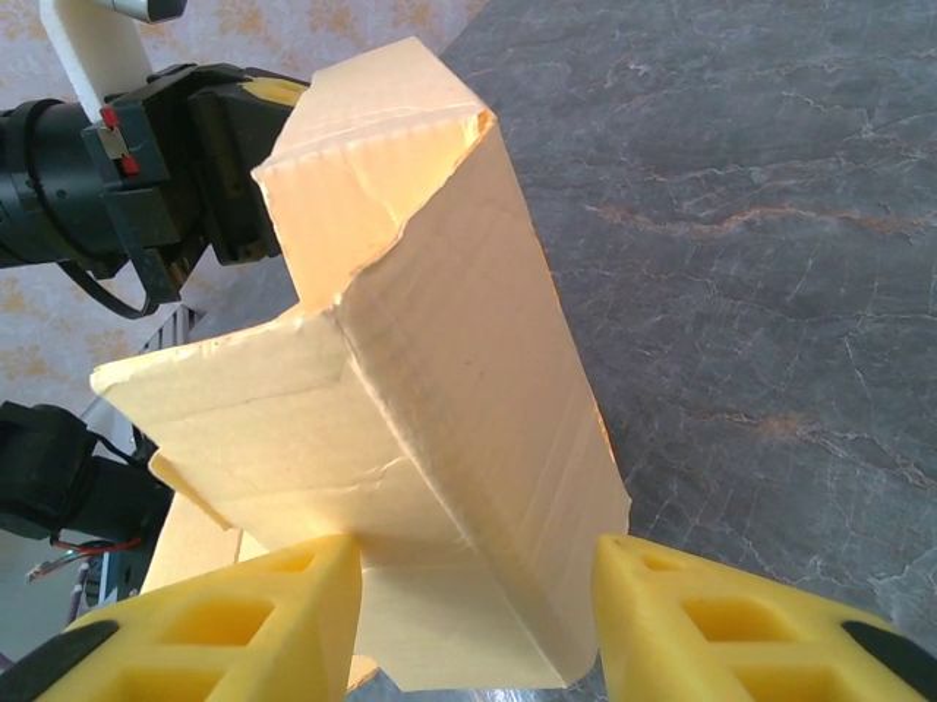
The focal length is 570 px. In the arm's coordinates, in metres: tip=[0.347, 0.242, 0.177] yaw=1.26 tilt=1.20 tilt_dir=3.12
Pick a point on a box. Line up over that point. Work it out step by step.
Box: at (425, 410)
Going straight down, the gripper lands at: (476, 561)
Gap right in the picture ≈ 0.014 m (measured in the arm's xy plane; from this camera angle, the point appears left of the landing spot)
Gap up in the picture ≈ 0.009 m
Picture right, in the arm's axes = (cos(yaw), sin(yaw)) = (cos(1.26), sin(1.26)) = (0.306, 0.952)
Picture up, in the arm's axes = (-sin(yaw), cos(yaw)) = (-0.952, 0.306)
Move = gap right * picture right + gap up * picture up = 0.014 * (0.306, 0.952) + 0.009 * (-0.952, 0.306) = (-0.004, 0.016) m
New position = tip + move = (0.347, 0.242) + (-0.004, 0.016) = (0.343, 0.258) m
Distance to move = sqrt((-0.004)^2 + 0.016^2) = 0.016 m
Already lined up (within 0.02 m)? 0.016 < 0.02, so yes
